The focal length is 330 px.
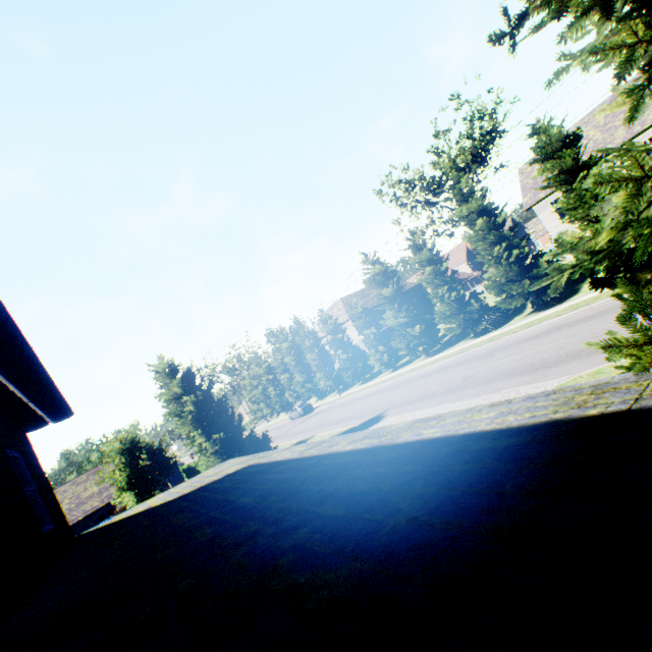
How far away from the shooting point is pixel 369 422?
20.3m

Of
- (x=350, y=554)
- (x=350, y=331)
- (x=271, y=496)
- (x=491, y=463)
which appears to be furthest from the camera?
(x=350, y=331)

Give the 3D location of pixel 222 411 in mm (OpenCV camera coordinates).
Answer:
(-6666, 5484, 21016)

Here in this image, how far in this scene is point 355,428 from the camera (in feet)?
67.2

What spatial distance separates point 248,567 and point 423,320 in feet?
101

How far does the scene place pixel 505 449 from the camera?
94.2 inches

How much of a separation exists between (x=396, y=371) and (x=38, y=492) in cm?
3046

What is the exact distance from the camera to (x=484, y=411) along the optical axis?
402 centimetres

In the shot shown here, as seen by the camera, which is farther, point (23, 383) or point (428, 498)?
point (23, 383)

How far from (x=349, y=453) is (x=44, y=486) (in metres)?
7.29

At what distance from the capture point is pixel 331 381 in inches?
1628

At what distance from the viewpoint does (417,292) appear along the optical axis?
62.1 metres

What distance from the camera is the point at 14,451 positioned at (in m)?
6.16

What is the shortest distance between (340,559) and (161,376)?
71.6 ft

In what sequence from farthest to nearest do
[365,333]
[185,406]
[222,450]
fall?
[365,333]
[185,406]
[222,450]

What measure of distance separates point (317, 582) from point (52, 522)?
7.74 m

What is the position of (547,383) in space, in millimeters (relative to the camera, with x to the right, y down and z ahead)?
(7763, 2017, 11422)

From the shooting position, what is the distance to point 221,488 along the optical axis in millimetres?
6254

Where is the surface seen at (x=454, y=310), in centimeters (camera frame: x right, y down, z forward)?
(1086, -133, 2747)

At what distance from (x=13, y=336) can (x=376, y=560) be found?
204 inches

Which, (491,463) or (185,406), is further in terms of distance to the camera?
(185,406)

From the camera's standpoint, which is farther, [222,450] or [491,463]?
[222,450]

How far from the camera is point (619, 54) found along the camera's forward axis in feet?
8.12
